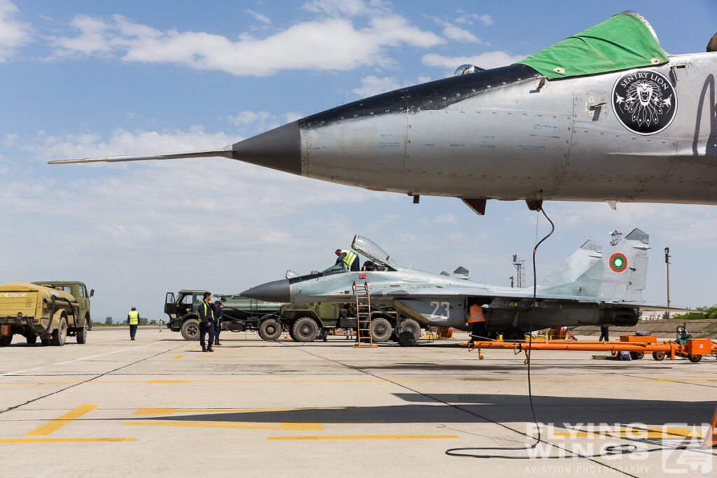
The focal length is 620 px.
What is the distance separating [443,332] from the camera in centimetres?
3164

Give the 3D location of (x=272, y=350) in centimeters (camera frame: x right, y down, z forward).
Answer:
(-245, 319, 1755)

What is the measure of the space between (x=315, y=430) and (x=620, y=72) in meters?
4.10

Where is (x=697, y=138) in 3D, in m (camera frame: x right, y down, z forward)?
(3.00, -0.89, 5.45)

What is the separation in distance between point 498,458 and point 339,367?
7.91m

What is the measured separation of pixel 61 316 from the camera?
1892 centimetres

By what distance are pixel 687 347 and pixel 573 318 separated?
10161mm

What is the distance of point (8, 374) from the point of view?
992 centimetres

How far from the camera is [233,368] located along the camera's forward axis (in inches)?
460

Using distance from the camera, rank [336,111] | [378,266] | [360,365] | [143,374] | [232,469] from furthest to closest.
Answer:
[378,266] > [360,365] > [143,374] > [336,111] > [232,469]

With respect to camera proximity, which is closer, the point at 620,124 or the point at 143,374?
the point at 620,124

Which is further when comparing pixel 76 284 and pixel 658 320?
pixel 658 320

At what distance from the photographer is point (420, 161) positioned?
519 cm

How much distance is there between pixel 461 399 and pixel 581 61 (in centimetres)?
415

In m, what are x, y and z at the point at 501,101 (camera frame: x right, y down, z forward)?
(1.23, -1.18, 5.27)

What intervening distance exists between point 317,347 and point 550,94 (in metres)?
16.0

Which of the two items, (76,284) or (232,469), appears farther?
(76,284)

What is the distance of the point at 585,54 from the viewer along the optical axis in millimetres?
5465

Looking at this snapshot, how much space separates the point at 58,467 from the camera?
12.8 ft

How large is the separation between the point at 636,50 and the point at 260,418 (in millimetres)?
4883

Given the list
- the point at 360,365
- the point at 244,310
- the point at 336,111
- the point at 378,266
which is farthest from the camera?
the point at 244,310

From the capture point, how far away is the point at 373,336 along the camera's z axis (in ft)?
75.5

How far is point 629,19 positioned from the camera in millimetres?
5777
